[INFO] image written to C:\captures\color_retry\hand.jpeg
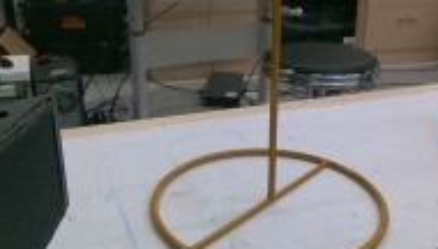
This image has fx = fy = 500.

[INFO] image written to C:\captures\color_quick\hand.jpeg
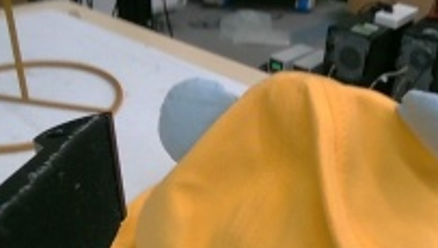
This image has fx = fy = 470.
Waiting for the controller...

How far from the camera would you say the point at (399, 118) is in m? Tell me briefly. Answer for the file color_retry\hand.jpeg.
0.50 m from the camera.
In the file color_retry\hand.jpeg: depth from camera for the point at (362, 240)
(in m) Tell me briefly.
Depth: 0.31 m.
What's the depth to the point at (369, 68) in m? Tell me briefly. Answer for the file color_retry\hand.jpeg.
It's roughly 1.31 m from the lens.
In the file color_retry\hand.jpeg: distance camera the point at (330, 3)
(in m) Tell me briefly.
I'd say 2.95 m.
